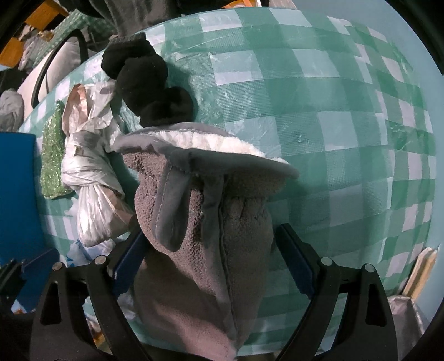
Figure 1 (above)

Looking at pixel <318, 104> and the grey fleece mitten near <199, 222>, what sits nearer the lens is the grey fleece mitten near <199, 222>.
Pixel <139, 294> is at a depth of 10.0 cm.
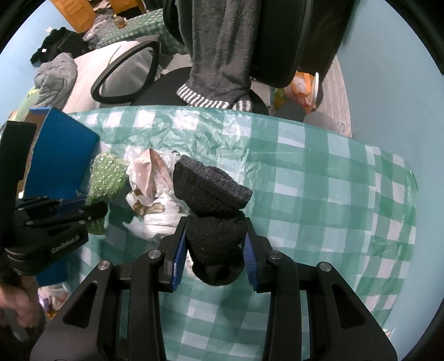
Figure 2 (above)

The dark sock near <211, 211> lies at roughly 9.3 cm from the camera.
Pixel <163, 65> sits 113.8 cm from the camera.
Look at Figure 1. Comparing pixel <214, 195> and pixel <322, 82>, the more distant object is pixel <322, 82>.
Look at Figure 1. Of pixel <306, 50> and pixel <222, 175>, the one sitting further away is pixel <306, 50>.
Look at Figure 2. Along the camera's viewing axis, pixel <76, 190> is 22.2 cm out.
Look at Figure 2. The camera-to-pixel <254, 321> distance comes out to 15.1 cm.
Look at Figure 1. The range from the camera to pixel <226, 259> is 7.8 cm.
